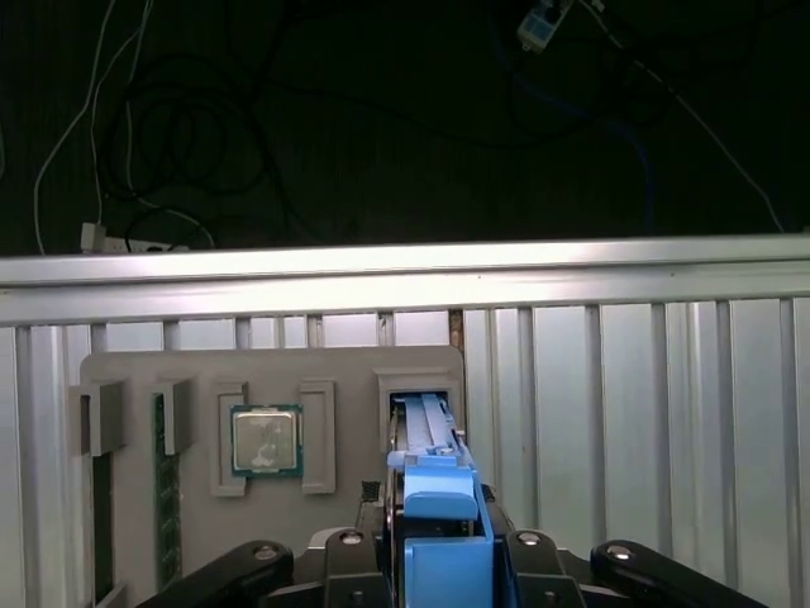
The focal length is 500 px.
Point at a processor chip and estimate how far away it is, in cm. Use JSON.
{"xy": [266, 441], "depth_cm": 26.0}
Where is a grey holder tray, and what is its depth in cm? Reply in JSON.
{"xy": [127, 367], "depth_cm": 26.9}
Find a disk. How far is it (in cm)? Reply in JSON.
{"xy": [427, 428], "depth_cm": 19.0}
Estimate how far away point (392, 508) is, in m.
0.131
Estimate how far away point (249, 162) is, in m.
1.104
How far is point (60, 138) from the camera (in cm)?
109.3
